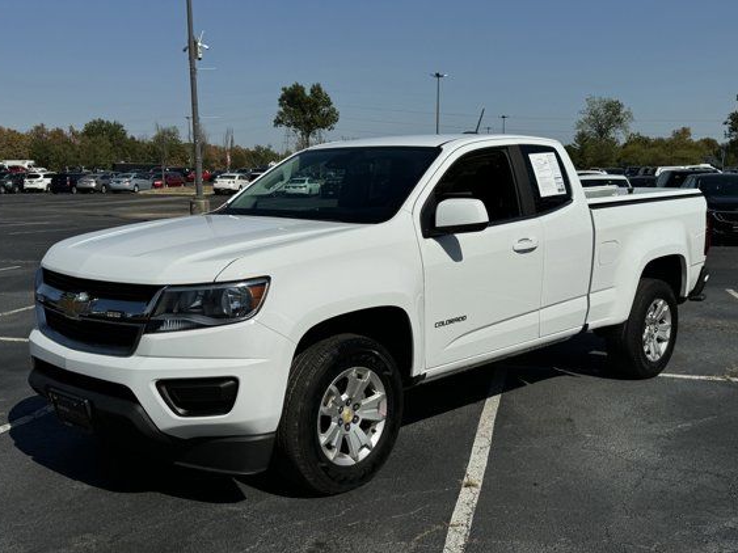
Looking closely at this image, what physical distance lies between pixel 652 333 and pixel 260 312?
379 cm

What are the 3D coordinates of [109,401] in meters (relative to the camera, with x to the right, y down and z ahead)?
(-1.16, 0.56, 3.41)

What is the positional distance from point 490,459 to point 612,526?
94 cm

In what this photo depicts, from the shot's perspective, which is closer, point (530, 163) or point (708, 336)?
point (530, 163)

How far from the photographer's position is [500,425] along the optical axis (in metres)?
4.97

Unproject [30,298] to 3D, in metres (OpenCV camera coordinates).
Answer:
(-4.42, 0.28, 9.96)

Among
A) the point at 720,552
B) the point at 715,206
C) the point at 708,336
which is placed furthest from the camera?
the point at 715,206

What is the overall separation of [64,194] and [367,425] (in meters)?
54.5

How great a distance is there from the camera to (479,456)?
442 centimetres

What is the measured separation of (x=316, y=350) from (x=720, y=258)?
13.2m

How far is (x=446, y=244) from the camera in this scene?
422 cm

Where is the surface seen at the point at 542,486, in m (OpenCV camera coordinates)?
(0.90, 1.10, 3.99)

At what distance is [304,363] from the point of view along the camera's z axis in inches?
141

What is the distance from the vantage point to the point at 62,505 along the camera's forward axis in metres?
3.80

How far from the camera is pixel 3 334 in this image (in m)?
7.71

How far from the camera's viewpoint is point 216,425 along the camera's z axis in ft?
11.0

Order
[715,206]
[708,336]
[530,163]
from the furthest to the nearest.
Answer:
[715,206] → [708,336] → [530,163]

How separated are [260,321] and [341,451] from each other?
940 millimetres

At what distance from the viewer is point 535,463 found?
4.32 meters

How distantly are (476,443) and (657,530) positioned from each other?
1.31 m

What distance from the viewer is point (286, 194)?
4.95 meters

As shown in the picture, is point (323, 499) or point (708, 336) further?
point (708, 336)
